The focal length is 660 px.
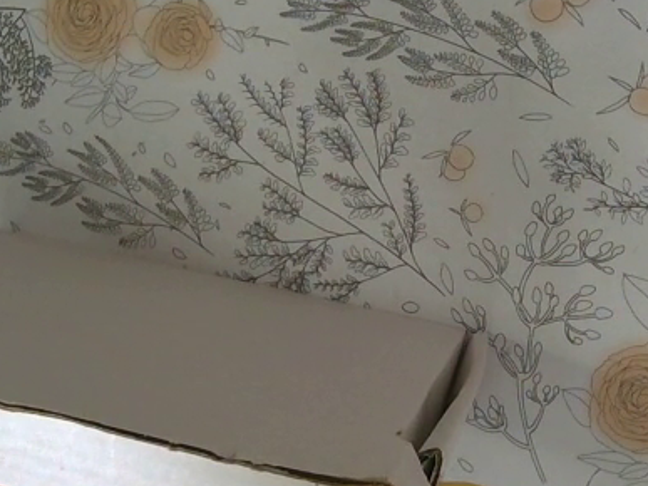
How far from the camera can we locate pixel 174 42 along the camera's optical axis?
267mm

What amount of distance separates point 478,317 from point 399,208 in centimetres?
4.9

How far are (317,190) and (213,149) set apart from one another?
0.045 m

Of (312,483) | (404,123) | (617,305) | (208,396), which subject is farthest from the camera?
(404,123)

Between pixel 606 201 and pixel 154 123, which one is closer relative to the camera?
pixel 606 201

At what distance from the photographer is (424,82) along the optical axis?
23.8 cm

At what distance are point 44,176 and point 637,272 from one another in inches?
9.31

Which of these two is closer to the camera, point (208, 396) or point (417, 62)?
point (208, 396)

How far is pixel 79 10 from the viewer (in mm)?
279

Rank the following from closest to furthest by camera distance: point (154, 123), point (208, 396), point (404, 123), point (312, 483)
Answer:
point (312, 483), point (208, 396), point (404, 123), point (154, 123)

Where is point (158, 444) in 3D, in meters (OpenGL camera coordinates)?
(-0.027, -0.033, -0.111)

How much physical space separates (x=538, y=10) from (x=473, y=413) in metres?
0.146

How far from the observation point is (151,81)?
27.0 centimetres

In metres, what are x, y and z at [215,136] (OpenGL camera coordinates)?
(-0.042, 0.041, -0.262)

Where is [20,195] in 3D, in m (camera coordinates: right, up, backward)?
(-0.125, 0.020, -0.288)

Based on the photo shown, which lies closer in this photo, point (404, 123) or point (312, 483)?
point (312, 483)

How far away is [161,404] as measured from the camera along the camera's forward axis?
12.6 cm

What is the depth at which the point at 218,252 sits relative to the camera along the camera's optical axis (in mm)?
262

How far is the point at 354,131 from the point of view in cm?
24.6

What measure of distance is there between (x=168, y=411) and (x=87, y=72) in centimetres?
19.6

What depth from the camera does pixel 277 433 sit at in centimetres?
11.7

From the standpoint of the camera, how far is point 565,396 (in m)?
0.224
